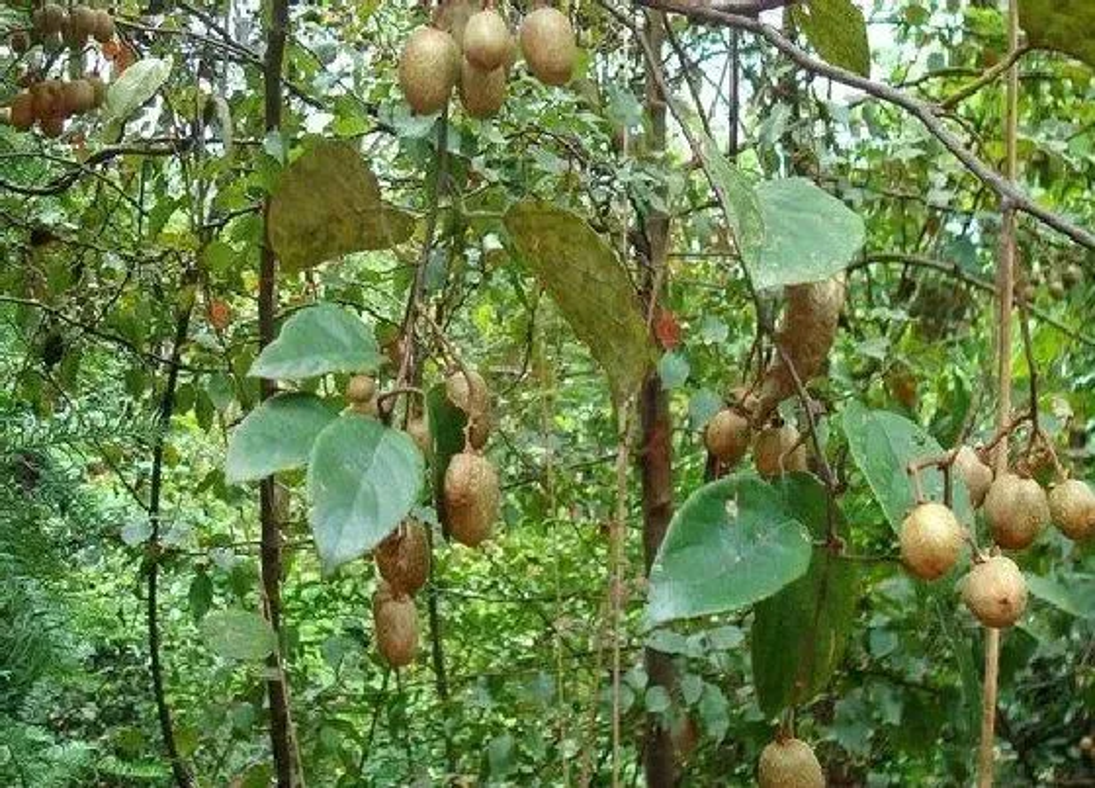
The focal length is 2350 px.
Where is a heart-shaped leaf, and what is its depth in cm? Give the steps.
Position in the image: (726, 550)
Endpoints: (648, 605), (788, 509)
Size in pixels = √((788 - 648)² + (605 - 509)²) = 170 px
Real size ≈ 8.4 cm
Distance = focal length × real size / size in pixels = 2350 × 8.4 / 170 = 116.1 cm
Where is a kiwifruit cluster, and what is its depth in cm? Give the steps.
Position in the image: (470, 464)
Endpoints: (470, 370), (472, 546)
Size in pixels = √((472 - 470)² + (546 - 370)²) = 176 px
Real size ≈ 9.0 cm
Distance = focal length × real size / size in pixels = 2350 × 9.0 / 176 = 120.2 cm
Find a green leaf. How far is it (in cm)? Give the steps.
Position in the image: (804, 614)
Endpoints: (777, 714), (824, 487)
Size in pixels = √((824 - 777)² + (714 - 487)²) = 232 px
Real size ≈ 12.8 cm
Distance = focal length × real size / size in pixels = 2350 × 12.8 / 232 = 129.7 cm
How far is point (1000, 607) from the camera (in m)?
1.208
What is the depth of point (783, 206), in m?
1.163
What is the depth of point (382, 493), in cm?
107.0
